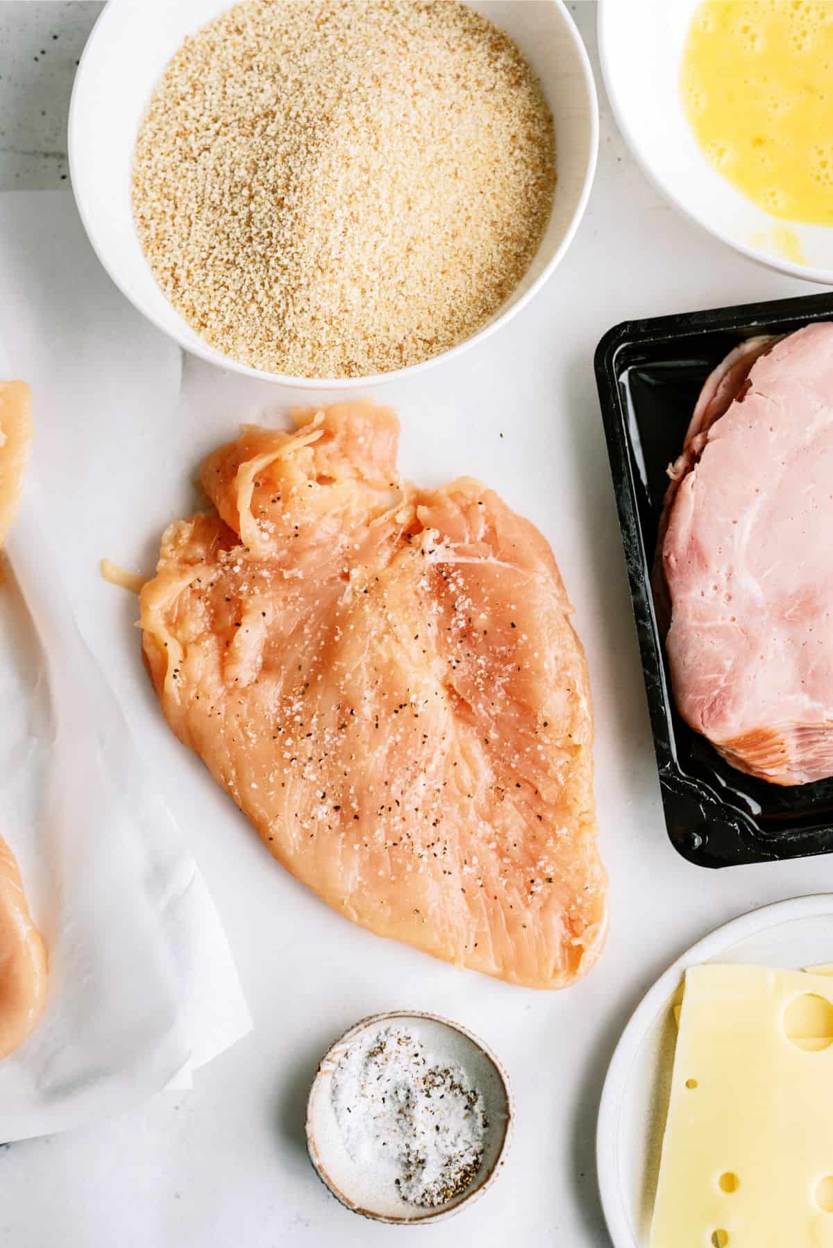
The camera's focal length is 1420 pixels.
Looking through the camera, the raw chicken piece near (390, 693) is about 0.441 m away.
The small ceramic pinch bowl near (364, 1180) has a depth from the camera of 0.439 m.
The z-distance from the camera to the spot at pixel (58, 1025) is 0.437 m.
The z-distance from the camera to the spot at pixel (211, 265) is 0.414 m.
